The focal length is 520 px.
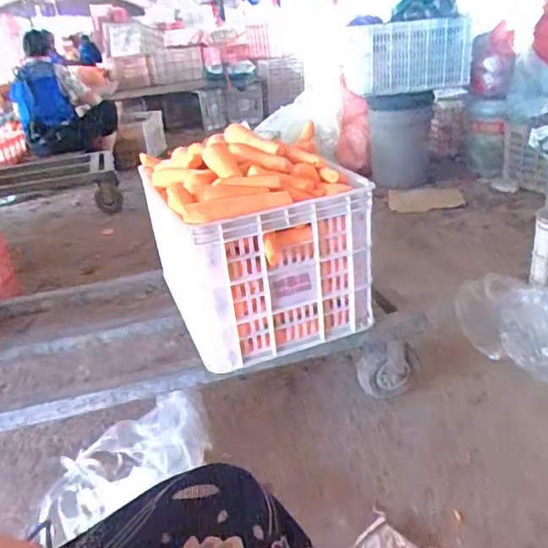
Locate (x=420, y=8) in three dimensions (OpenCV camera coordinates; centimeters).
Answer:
(60.3, -108.9, 213.6)

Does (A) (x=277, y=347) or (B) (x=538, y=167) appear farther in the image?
(B) (x=538, y=167)

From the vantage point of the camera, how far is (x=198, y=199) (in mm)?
854

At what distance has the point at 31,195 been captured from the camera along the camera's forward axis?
8.313 ft

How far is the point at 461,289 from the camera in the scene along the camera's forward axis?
1.333 m

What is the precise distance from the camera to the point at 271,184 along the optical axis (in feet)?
2.925

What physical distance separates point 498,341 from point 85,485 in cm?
93.6

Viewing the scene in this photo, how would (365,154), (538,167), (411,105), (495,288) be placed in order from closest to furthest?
(495,288) → (538,167) → (411,105) → (365,154)

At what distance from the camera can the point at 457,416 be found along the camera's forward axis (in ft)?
3.958

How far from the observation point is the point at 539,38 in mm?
2110

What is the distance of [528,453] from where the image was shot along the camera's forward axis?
3.580ft

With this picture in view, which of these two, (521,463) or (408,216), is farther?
(408,216)

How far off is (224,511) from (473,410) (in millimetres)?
934

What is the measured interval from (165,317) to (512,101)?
5.435 ft

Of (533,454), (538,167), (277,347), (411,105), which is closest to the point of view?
(277,347)

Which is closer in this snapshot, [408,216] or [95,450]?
[95,450]

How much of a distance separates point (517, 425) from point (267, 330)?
62.0 cm

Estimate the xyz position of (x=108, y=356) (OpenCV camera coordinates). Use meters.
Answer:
(-0.447, 0.223, 1.407)

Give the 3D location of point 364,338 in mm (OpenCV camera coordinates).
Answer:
(174, 125, 1007)

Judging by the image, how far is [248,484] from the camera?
434 mm

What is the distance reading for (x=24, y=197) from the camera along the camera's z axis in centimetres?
258.7

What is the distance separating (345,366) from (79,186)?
69.71 inches

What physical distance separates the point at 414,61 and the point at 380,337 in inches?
58.82
